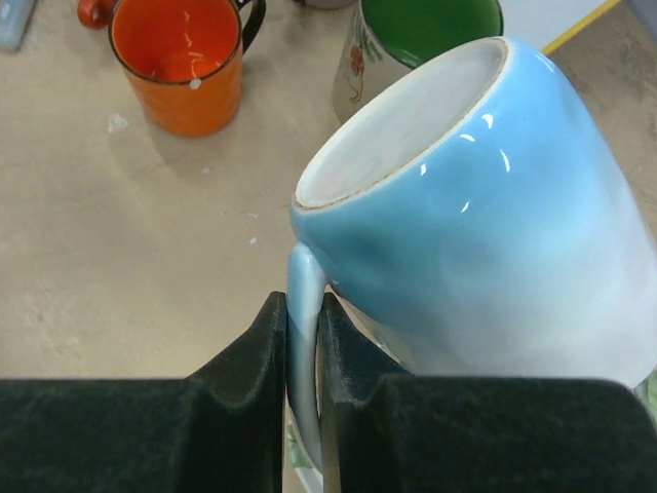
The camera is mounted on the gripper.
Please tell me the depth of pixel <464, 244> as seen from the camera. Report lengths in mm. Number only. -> 100
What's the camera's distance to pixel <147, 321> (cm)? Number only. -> 33.0
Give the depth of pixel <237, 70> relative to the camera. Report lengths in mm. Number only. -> 322
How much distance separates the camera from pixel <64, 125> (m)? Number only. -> 0.355
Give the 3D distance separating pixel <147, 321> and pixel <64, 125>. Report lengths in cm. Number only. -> 17.7
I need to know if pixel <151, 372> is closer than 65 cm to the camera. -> yes
